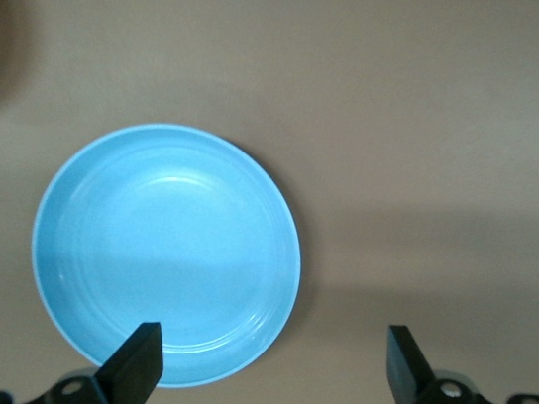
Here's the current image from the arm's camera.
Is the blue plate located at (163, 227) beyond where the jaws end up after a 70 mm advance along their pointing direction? yes
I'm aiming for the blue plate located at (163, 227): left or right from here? left
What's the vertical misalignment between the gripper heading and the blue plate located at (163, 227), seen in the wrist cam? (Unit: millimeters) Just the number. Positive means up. +19
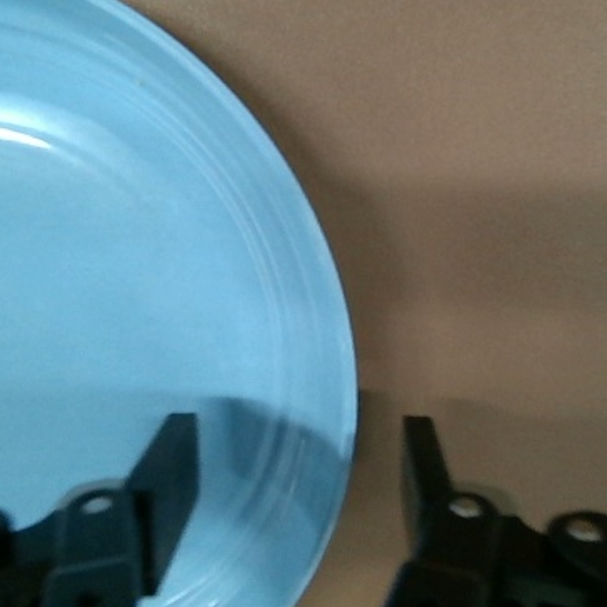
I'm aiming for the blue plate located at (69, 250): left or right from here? left
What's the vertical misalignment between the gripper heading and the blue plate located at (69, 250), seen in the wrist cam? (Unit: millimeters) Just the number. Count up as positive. +51
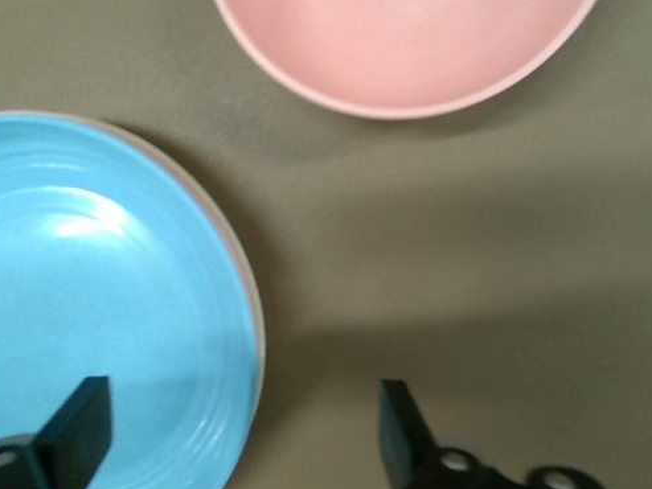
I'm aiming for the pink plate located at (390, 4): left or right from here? right
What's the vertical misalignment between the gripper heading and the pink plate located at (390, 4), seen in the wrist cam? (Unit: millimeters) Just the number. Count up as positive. +139
